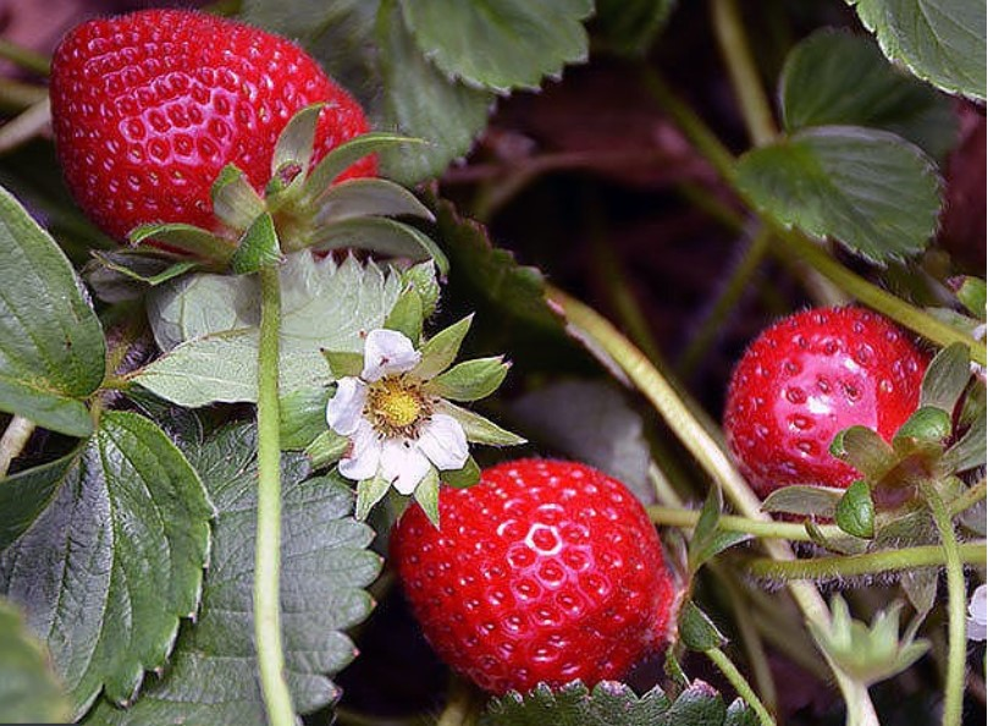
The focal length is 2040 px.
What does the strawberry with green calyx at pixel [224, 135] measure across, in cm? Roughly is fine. approximately 3 cm
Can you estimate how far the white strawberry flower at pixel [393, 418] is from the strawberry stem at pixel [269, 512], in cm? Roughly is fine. approximately 2 cm
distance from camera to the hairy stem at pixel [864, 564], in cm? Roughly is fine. approximately 21 cm
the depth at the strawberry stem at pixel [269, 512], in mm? approximately 199 mm
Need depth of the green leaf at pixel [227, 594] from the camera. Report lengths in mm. approximately 206 mm
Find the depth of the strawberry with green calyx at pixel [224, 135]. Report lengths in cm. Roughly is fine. approximately 22 cm
